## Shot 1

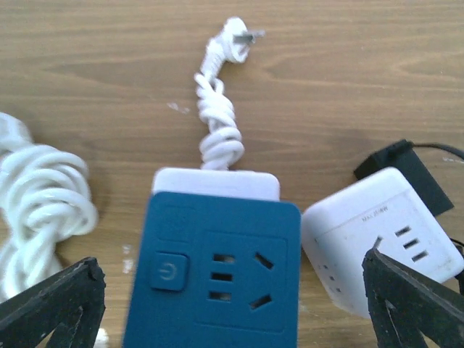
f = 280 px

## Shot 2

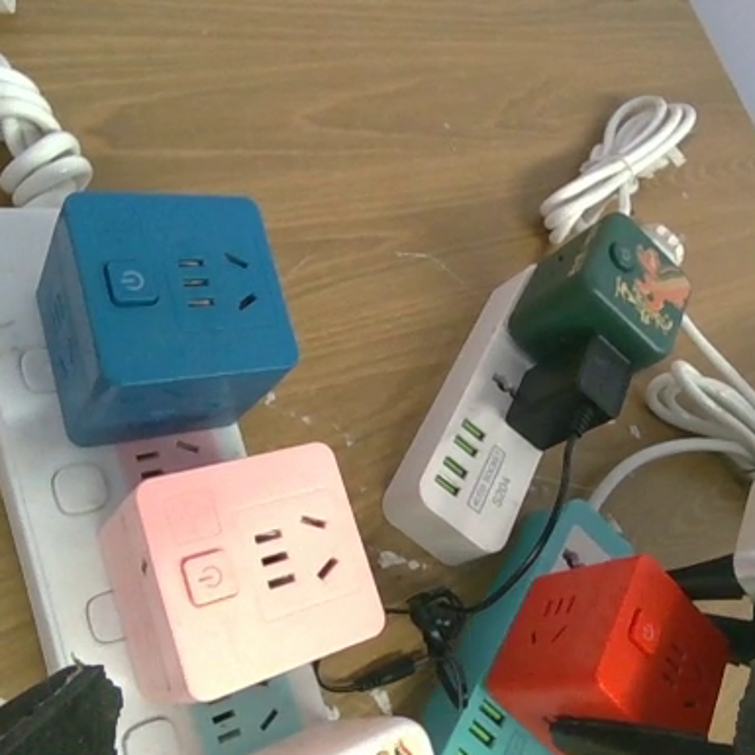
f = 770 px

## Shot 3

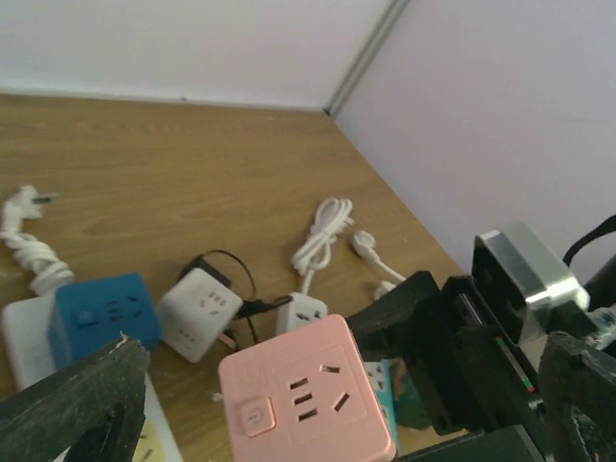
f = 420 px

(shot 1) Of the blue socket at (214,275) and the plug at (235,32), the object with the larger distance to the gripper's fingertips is the plug.
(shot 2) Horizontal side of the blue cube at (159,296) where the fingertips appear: right
